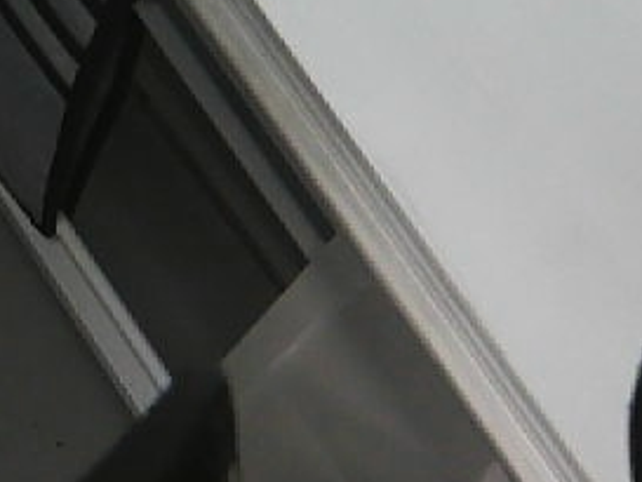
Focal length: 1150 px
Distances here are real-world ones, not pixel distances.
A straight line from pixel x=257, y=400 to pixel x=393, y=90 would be 27.7 cm long.
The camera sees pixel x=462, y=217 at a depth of 34.4 cm.
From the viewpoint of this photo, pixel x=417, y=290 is 35.2 cm away.
